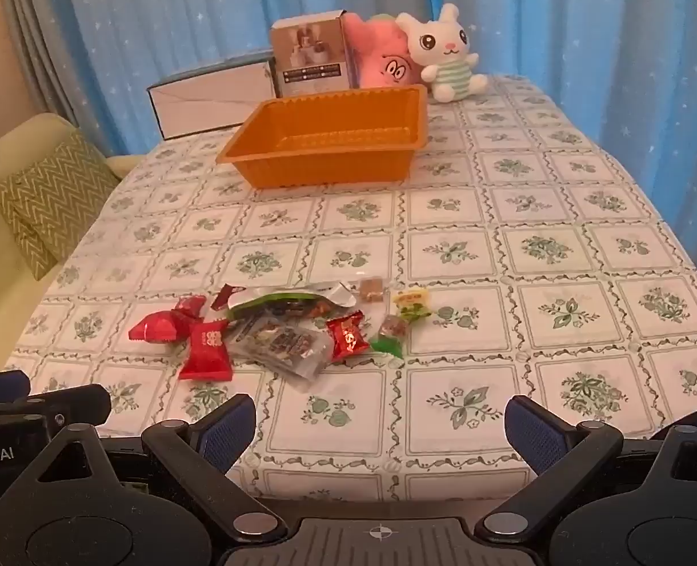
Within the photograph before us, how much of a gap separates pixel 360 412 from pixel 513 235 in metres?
0.254

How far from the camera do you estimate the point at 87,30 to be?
1.111 m

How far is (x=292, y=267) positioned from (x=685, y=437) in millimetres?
411

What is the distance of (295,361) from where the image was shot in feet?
1.087

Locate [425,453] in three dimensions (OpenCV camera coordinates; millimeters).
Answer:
(52, 118, 276)

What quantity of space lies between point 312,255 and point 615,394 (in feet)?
1.070

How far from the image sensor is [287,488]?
0.923 ft

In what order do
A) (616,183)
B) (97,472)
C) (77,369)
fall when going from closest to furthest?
1. (97,472)
2. (77,369)
3. (616,183)

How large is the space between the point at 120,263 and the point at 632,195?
679 millimetres

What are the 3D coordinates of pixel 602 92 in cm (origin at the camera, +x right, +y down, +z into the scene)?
(61.1, -47.8, 83.9)

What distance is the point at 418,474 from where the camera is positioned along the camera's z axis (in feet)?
0.872

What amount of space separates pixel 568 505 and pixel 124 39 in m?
1.608

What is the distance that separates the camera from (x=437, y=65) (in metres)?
0.692

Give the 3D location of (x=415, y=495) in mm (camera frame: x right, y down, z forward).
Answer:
(44, 143, 261)

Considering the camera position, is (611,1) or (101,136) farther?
(101,136)

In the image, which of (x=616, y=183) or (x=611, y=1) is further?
(x=611, y=1)

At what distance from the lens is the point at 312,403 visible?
1.060 feet

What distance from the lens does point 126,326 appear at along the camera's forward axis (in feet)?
1.394

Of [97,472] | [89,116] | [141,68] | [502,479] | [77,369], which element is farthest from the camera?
[89,116]

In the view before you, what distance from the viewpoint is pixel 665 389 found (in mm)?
262

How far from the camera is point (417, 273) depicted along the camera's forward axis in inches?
16.18

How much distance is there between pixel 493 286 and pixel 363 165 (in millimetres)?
235

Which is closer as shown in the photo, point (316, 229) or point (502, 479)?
point (502, 479)
